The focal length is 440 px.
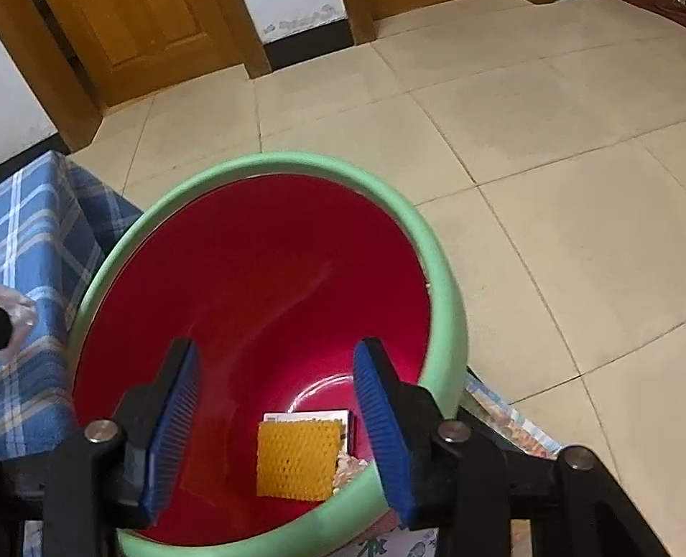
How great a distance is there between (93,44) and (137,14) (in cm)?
28.0

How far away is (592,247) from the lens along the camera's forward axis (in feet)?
2.631

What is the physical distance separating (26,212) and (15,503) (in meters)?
0.338

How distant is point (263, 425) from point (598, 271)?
0.698 m

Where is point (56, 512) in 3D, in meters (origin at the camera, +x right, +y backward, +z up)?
(-0.043, -0.052, -0.039)

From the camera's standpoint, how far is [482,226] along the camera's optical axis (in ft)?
2.988

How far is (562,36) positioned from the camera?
4.442 feet

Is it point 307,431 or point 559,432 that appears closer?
point 307,431

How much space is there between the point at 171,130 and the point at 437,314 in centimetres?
160.8

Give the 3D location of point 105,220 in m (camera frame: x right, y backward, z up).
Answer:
(-0.271, -0.451, 0.063)

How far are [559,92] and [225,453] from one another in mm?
1300

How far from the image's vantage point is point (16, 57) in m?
1.272

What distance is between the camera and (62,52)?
1606 millimetres

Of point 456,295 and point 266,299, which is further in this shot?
point 266,299

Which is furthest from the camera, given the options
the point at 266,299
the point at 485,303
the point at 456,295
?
the point at 485,303

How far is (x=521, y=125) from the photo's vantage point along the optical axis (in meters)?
1.085

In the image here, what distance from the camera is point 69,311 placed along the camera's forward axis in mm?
244

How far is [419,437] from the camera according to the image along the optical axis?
0.084 metres

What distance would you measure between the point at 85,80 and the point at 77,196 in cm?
186.2

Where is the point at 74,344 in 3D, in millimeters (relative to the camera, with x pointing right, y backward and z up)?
(-172, -247, -47)

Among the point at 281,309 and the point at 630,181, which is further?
the point at 630,181

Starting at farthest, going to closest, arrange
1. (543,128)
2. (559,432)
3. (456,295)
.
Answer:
(543,128) > (559,432) > (456,295)

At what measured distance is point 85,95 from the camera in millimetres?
1684
